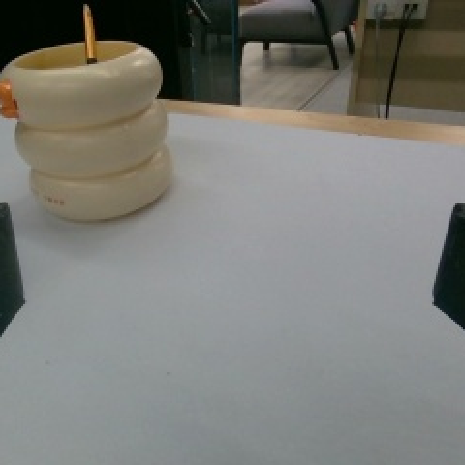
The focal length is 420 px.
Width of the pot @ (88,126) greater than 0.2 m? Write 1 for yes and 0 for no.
0

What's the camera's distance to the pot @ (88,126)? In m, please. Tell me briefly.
The camera sees the pot @ (88,126) at a depth of 0.246 m.

